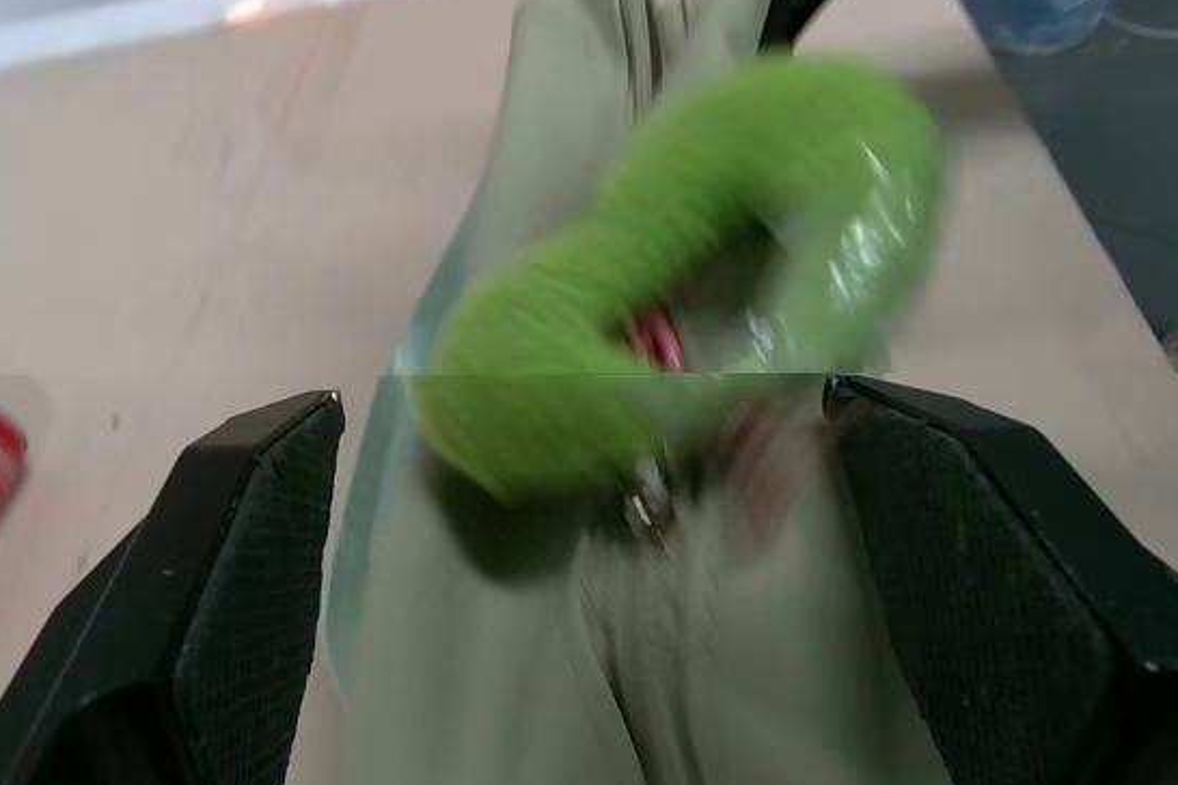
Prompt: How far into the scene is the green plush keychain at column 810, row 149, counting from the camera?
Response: 11 cm

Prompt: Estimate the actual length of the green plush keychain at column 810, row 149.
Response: 7 cm

